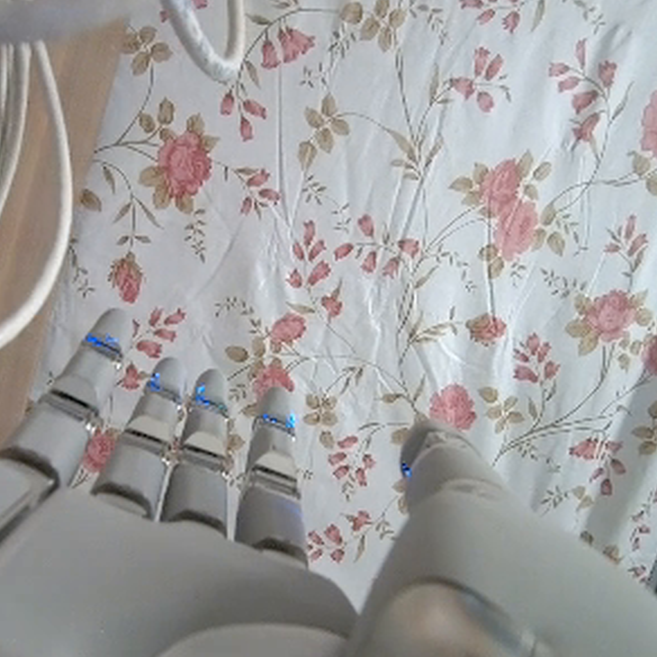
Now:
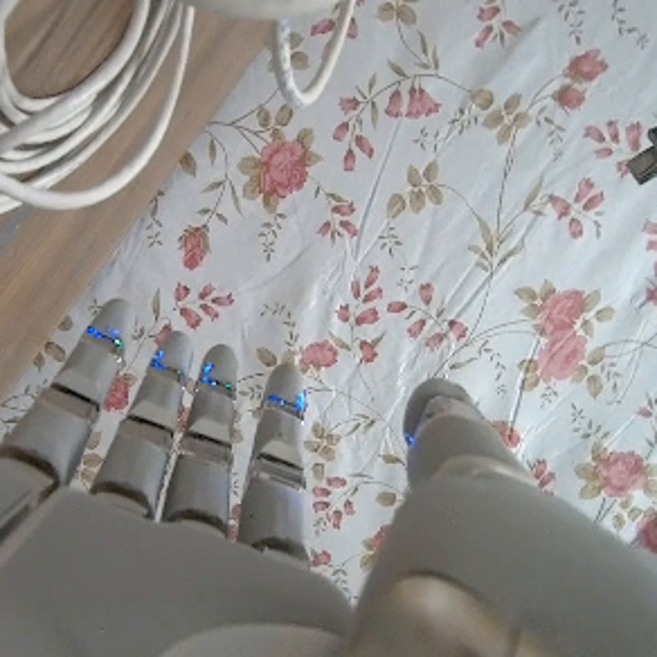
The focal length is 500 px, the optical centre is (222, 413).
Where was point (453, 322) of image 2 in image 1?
[402, 242]
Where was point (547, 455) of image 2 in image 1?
[536, 328]
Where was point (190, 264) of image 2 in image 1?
[129, 297]
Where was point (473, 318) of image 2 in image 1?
[420, 229]
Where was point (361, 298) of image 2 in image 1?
[306, 257]
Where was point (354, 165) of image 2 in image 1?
[252, 132]
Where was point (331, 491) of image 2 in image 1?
[346, 452]
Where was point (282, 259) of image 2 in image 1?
[216, 253]
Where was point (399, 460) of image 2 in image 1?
[399, 395]
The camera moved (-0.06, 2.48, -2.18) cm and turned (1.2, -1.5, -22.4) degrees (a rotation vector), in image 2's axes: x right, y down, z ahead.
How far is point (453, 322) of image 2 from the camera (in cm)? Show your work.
In image 1: (402, 242)
Lens distortion: small, but non-square pixels can throw off triangulation
Depth by eye ≈ 59.4 cm
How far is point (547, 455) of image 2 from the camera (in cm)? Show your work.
In image 1: (536, 328)
Lens distortion: small, but non-square pixels can throw off triangulation
Depth by eye ≈ 62.5 cm
